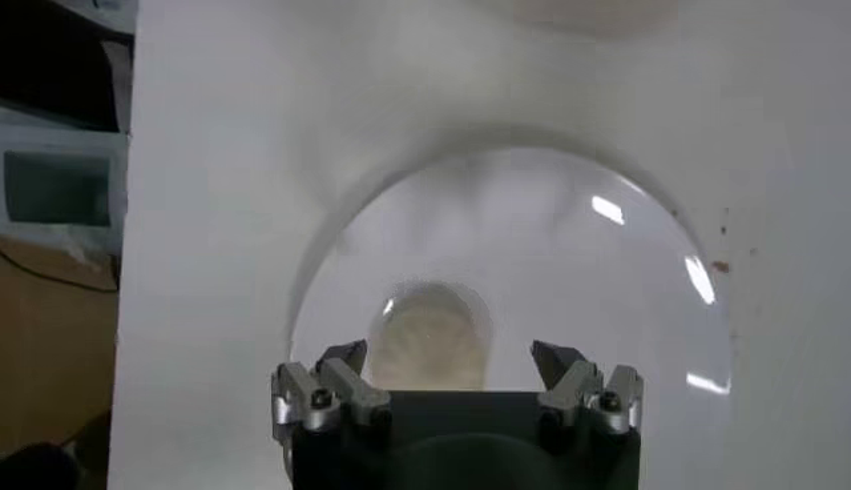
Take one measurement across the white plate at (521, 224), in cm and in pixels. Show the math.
Real span ~ 30.8 cm
Opposite edges: (349, 225), (729, 366)
Apparent span = sqrt((729 - 349)**2 + (366 - 225)**2) = 405 px
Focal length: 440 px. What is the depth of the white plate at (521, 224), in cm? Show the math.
Depth = focal length * real span / apparent span = 440 * 30.8 / 405 = 33.5 cm
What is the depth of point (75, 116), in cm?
70.7
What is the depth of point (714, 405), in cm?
33.4
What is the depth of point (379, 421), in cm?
14.5
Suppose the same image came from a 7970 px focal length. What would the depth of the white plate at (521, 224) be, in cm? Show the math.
Depth = focal length * real span / apparent span = 7970 * 30.8 / 405 = 606.1 cm
